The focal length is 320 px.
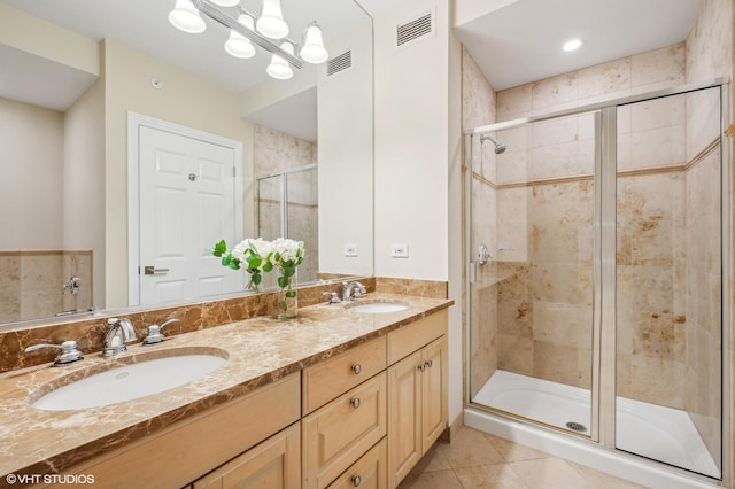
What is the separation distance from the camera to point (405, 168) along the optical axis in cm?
205

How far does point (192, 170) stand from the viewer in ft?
4.23

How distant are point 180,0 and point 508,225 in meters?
2.30

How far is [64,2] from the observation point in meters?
0.97

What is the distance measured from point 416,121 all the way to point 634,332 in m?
1.93

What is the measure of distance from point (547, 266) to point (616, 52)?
1.56 m

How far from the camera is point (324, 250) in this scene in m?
2.00

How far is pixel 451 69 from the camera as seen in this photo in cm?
193

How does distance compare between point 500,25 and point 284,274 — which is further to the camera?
point 500,25

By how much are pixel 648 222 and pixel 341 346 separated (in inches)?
86.3

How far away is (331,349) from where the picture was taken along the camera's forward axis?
101 centimetres

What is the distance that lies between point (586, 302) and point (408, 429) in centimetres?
147

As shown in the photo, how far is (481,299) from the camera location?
7.45ft

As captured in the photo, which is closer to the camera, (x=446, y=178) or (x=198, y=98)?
(x=198, y=98)

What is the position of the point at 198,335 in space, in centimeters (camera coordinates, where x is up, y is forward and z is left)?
(-33, 115, 61)

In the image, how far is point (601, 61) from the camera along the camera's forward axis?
2.36 metres

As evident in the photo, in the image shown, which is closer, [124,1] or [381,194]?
[124,1]

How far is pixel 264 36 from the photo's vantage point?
5.13 feet

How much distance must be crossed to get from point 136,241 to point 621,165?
243 cm

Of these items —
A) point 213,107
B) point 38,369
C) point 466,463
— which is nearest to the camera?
point 38,369

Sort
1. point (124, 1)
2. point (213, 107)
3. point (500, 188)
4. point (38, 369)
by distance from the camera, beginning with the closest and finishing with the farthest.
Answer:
1. point (38, 369)
2. point (124, 1)
3. point (213, 107)
4. point (500, 188)

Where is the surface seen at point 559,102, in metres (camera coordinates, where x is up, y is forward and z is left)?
(1.13, 2.56, -1.54)

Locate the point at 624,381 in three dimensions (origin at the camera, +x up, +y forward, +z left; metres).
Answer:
(-0.80, 1.87, -1.49)
